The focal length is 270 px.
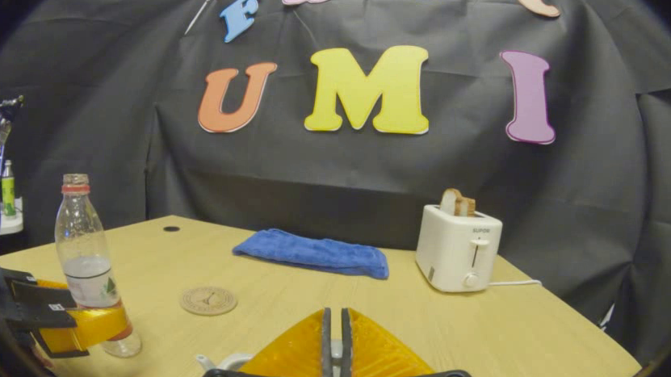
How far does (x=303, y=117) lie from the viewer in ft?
2.478

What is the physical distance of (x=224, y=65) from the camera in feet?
2.826

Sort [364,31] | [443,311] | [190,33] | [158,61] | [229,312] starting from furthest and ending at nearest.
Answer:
[190,33]
[158,61]
[364,31]
[443,311]
[229,312]

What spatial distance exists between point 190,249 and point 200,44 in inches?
40.65

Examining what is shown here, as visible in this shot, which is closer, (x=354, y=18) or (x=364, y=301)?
(x=364, y=301)

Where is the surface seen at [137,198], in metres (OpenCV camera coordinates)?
(-0.821, 0.034, 0.830)

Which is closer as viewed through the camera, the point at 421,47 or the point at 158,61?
the point at 421,47

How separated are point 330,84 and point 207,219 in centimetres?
68.1

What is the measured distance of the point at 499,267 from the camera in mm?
543

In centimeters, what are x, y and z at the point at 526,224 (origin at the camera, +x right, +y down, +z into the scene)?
(53.0, 10.8, 56.4)

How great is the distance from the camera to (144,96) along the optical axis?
31.67 inches

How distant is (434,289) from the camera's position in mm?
453

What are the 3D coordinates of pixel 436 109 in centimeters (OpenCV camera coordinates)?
(27.0, -24.5, 62.5)

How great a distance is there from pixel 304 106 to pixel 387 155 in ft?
1.012

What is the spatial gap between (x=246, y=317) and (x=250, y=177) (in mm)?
553

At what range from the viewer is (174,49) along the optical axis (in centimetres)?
87.6

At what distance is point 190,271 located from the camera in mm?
433

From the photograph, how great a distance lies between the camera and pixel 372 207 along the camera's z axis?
695 mm

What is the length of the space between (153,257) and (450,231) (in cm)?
63.2

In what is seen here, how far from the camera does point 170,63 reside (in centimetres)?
87.7

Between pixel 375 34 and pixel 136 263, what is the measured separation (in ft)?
3.174

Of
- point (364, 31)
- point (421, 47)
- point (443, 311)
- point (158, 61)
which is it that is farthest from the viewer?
point (158, 61)
